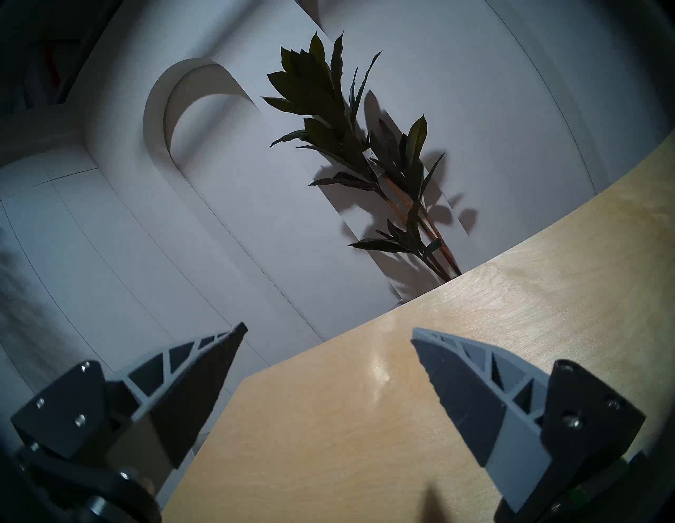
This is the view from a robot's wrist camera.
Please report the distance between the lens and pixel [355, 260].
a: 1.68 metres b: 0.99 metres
a: 1.68 metres
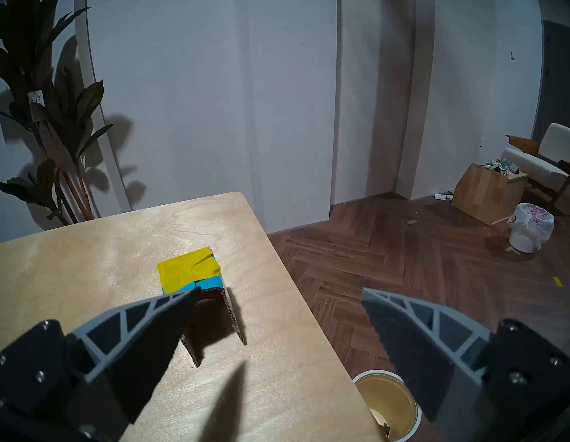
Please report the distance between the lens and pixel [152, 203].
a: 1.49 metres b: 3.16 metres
a: 1.49 metres
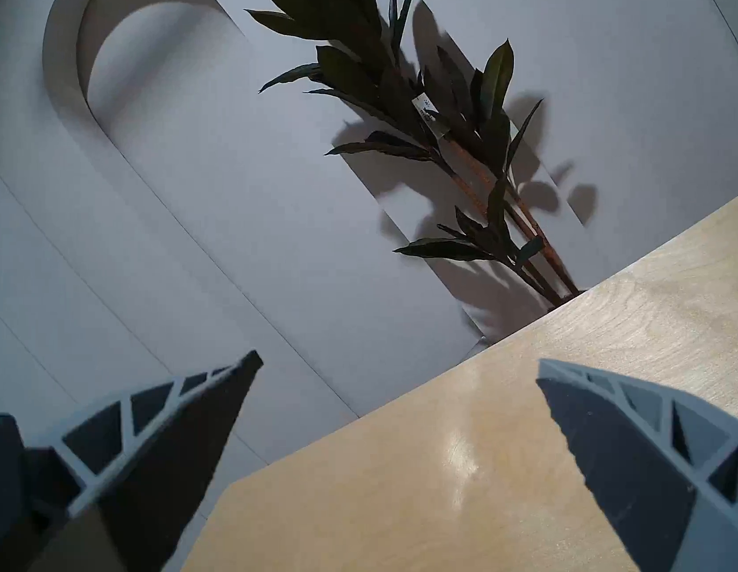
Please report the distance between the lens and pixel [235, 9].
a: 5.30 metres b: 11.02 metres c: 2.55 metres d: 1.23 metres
d: 1.23 metres
